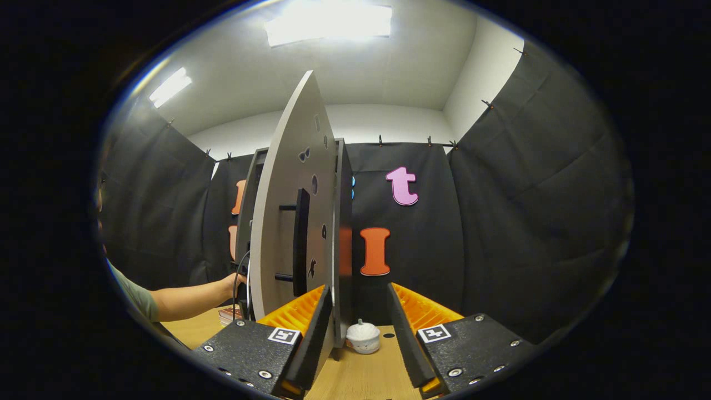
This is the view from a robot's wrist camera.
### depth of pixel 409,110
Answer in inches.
It's 73.6 inches away.

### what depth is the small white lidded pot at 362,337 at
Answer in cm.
31.1 centimeters.

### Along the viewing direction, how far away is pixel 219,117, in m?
Its depth is about 1.548 meters.

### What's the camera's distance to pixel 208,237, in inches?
Looks like 30.9 inches.

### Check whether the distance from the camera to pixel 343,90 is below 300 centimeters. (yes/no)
Yes

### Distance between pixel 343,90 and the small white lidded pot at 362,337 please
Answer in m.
roughly 2.372 meters

